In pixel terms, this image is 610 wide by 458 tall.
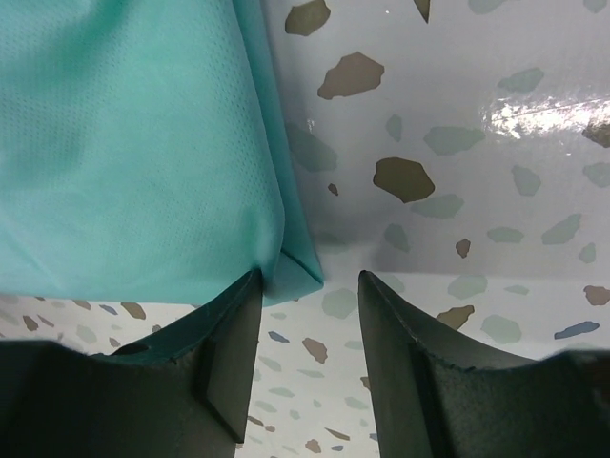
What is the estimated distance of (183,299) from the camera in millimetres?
172

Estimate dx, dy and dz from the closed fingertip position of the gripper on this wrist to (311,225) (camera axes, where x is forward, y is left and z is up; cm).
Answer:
(0.1, -0.1, 2.2)

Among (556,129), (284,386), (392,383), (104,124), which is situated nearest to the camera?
(392,383)

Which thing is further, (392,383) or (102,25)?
(102,25)

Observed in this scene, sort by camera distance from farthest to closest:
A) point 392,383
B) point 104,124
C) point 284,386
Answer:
point 284,386 → point 104,124 → point 392,383

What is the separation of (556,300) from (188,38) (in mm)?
155

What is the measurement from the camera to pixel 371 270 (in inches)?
6.18

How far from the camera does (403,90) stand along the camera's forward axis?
0.111m

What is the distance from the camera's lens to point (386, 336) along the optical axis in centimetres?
9.3

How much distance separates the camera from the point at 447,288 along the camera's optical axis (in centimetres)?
15.2

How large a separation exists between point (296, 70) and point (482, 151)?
0.063 meters

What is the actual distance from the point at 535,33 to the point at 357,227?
0.264 ft

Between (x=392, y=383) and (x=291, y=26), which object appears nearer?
(x=392, y=383)

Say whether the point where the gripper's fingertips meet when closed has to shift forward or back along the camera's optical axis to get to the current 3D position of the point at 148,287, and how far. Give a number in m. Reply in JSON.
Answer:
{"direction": "forward", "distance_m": 0.019}

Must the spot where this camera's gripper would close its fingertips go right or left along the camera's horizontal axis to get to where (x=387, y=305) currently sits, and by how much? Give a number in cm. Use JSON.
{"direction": "right", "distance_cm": 2.2}

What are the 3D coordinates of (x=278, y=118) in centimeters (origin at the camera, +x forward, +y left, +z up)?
(12.4, 1.1, 3.8)

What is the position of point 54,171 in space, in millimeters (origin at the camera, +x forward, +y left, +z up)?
(143, 99, 25)

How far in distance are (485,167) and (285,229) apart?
0.245 ft

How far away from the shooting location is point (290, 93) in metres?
0.121

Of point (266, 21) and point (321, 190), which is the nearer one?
point (266, 21)

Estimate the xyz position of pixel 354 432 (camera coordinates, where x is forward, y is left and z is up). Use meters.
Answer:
(0.243, -0.027, -0.129)

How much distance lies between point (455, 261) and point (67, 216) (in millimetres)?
159

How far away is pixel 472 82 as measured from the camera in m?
0.106

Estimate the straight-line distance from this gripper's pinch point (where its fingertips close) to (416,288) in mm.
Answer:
45

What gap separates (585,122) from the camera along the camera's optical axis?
0.104 meters

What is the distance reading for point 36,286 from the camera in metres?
0.188
